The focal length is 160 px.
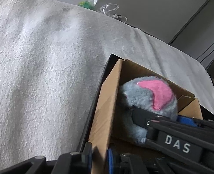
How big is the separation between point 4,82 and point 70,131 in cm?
13.3

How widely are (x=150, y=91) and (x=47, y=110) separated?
150 millimetres

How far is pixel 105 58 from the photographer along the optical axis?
0.374 metres

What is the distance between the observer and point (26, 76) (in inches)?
9.82

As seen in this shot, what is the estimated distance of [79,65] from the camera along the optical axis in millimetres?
318

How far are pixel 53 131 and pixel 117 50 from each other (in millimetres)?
286

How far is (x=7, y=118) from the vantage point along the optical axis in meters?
0.190

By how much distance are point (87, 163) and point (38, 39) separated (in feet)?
1.007

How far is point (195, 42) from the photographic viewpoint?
1.351 meters

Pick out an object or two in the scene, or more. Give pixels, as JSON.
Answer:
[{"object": "cardboard box", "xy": [104, 115]}]

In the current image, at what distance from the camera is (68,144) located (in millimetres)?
208

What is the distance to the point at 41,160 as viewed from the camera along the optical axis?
85mm

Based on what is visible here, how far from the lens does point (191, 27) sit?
1.419m

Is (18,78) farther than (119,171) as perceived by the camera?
Yes

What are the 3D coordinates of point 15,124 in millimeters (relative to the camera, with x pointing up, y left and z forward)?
(-49, 125, 191)

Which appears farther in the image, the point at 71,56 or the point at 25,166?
the point at 71,56

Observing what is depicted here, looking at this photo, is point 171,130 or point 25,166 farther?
point 171,130

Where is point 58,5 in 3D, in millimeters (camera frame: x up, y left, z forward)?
(258, 146, 443)
